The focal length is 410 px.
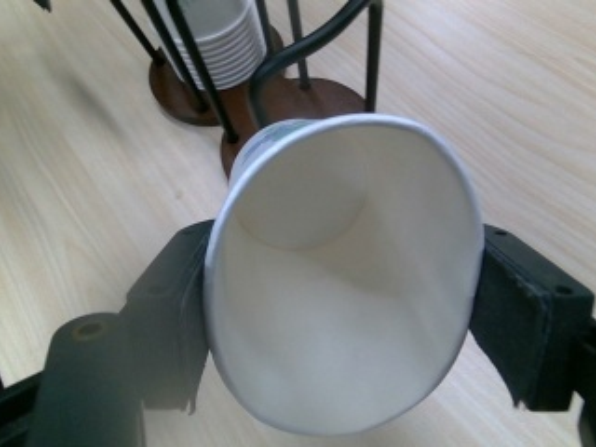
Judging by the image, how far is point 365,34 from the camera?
312 mm

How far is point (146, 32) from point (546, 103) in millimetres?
321

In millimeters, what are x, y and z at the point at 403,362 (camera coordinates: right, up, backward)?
(25, -33, -96)

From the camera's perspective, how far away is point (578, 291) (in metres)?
0.068

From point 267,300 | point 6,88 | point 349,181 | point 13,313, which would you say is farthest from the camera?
point 6,88

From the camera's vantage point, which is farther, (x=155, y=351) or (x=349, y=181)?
(x=349, y=181)

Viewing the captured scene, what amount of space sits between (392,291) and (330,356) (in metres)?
0.027

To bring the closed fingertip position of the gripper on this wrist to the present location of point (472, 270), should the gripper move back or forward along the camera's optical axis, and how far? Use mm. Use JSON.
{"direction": "back", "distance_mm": 24}

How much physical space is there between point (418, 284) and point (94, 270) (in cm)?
22.8

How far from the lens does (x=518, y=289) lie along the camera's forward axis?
2.93 inches

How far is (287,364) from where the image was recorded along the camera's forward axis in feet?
0.314

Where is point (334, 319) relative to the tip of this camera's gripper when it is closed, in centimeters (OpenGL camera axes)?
(0.0, -2.1, -0.5)

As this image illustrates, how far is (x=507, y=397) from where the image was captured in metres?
0.201

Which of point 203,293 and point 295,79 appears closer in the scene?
point 203,293

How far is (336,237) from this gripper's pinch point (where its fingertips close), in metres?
0.044

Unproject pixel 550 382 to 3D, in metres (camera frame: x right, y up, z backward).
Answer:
(0.045, -0.029, -0.071)

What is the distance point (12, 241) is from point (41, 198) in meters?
0.035

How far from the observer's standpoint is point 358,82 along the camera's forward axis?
0.294 meters

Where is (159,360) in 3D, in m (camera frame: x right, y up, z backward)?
(-0.024, -0.024, -0.070)

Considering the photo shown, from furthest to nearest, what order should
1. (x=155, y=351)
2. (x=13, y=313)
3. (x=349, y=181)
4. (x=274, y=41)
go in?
(x=274, y=41) > (x=13, y=313) > (x=349, y=181) > (x=155, y=351)

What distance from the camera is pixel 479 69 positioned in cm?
28.3

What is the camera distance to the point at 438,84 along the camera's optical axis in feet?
0.929

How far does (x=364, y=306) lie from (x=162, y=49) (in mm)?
285

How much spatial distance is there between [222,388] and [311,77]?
8.34 inches

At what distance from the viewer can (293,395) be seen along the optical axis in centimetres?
9.0

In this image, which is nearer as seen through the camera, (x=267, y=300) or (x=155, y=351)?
(x=155, y=351)

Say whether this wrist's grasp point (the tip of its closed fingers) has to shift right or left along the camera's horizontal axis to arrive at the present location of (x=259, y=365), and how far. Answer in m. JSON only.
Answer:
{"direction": "left", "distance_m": 0.019}
